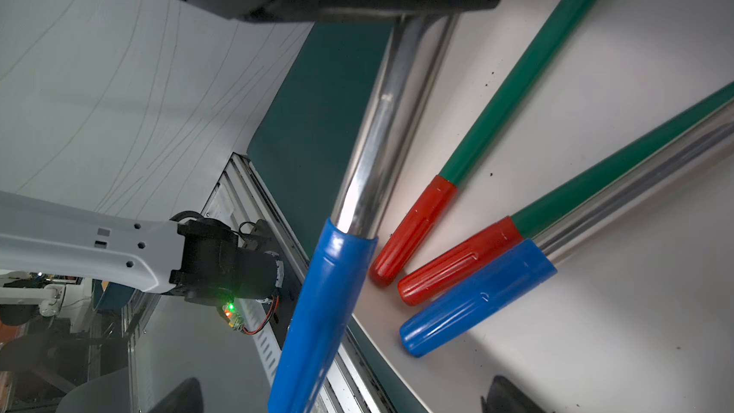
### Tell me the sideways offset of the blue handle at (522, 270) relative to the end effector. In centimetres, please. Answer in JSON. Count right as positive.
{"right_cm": 11.4}

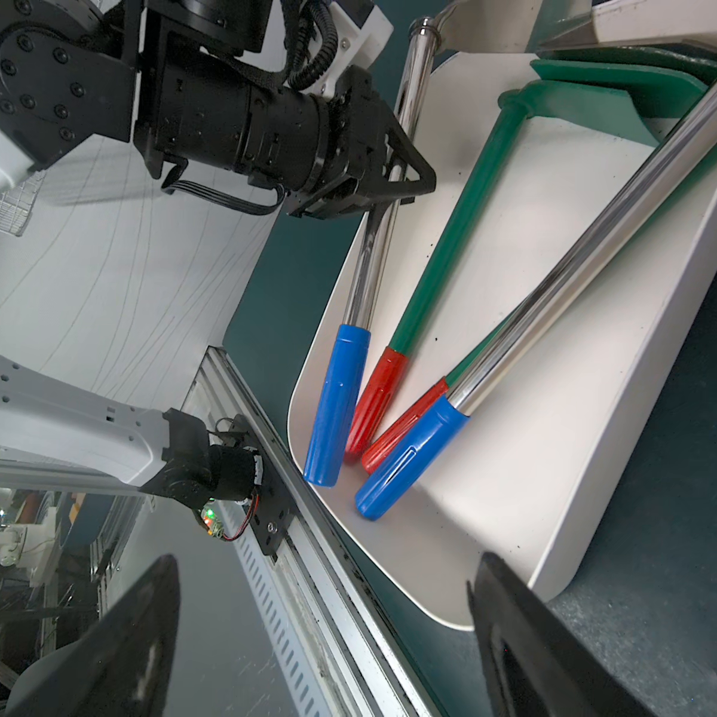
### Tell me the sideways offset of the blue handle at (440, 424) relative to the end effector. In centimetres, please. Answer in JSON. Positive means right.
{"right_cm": 8.7}

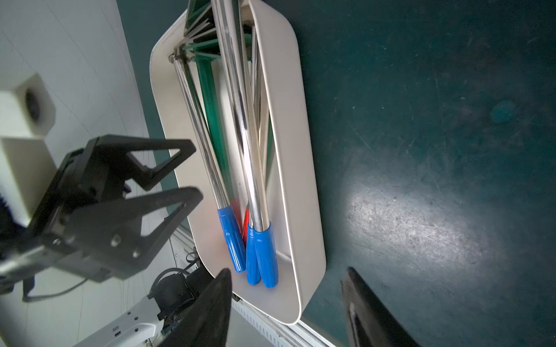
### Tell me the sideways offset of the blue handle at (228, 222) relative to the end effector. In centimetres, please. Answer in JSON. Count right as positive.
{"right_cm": -9.4}

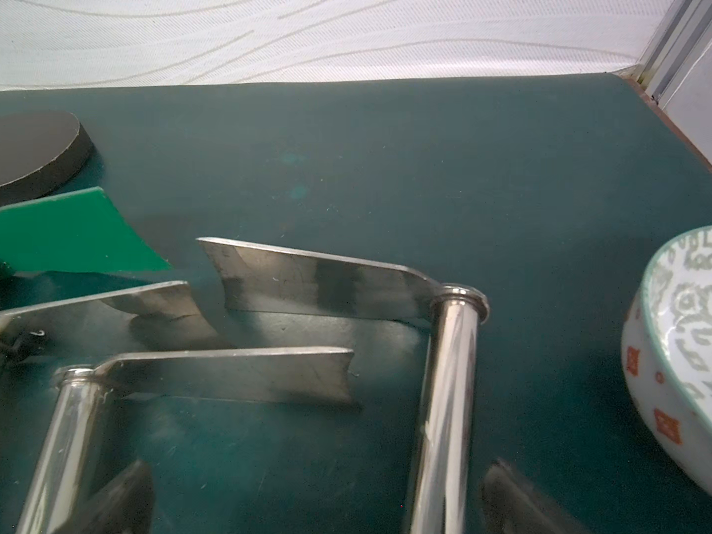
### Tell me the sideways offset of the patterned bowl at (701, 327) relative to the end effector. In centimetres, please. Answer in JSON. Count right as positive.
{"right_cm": 17.5}

